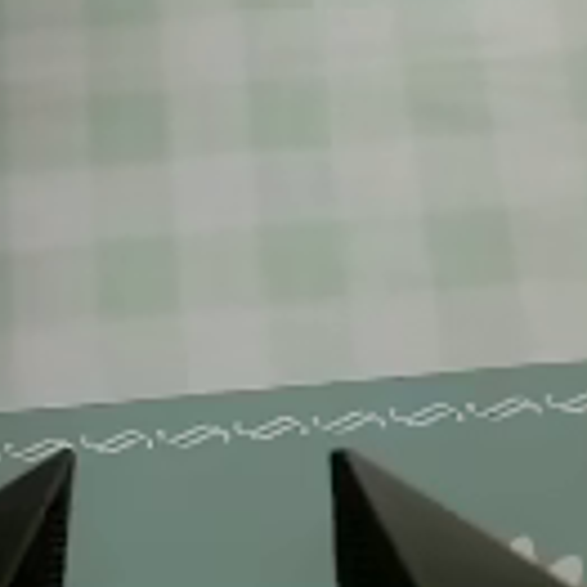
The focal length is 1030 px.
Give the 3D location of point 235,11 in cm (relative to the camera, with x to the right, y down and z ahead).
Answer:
(-3.1, -15.0, 54.1)

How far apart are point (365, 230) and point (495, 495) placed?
0.14m

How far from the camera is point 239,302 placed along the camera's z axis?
49.6 cm

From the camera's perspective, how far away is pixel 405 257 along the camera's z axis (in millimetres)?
506

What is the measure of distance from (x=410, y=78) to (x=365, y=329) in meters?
0.14

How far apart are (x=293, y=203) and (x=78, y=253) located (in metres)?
0.11

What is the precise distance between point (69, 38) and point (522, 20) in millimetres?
237

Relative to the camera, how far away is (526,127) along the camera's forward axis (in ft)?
1.73

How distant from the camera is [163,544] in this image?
1.514 feet

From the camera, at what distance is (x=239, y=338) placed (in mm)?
490

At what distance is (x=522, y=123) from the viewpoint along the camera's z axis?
529 millimetres

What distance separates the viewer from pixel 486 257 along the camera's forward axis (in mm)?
508

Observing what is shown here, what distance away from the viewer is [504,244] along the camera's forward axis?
510 millimetres

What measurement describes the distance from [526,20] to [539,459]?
0.747 feet

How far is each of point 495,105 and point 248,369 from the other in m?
0.19

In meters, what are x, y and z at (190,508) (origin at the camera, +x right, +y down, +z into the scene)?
(-0.047, 0.098, 0.466)

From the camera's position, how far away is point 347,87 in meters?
0.53

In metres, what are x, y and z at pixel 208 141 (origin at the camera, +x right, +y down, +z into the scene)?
(-0.043, -0.078, 0.520)
